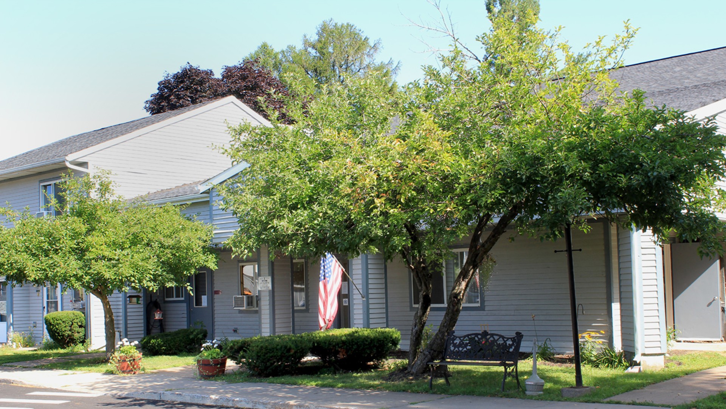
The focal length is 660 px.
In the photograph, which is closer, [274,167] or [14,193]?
[274,167]

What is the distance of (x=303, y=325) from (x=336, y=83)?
841 centimetres

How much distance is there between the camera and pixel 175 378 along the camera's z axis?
12.8 m

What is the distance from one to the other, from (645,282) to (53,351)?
16881 millimetres

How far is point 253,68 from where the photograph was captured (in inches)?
1545

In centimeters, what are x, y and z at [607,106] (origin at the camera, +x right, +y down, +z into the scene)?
(339, -136, 920)

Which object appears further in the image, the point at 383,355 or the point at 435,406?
the point at 383,355

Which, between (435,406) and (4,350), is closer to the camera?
(435,406)

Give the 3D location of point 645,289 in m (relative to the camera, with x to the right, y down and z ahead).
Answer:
(5.07, 1.53, 11.89)

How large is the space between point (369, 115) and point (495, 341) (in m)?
4.01

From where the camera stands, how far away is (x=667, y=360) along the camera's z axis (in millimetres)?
12164

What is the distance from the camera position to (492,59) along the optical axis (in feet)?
31.9

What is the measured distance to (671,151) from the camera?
24.9 ft

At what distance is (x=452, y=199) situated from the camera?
28.0 feet

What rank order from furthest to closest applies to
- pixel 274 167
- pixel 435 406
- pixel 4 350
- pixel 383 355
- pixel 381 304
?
pixel 4 350, pixel 381 304, pixel 383 355, pixel 274 167, pixel 435 406

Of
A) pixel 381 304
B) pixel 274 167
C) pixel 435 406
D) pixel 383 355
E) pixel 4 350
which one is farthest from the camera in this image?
pixel 4 350

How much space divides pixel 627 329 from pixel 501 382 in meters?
3.09

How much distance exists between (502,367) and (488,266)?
6.89 feet

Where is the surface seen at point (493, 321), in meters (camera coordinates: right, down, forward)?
(2.78, 2.49, 14.12)

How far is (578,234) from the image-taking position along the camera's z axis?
42.9 feet

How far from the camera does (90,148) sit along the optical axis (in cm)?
2041

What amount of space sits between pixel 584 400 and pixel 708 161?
3518mm

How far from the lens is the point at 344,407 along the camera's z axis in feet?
29.5
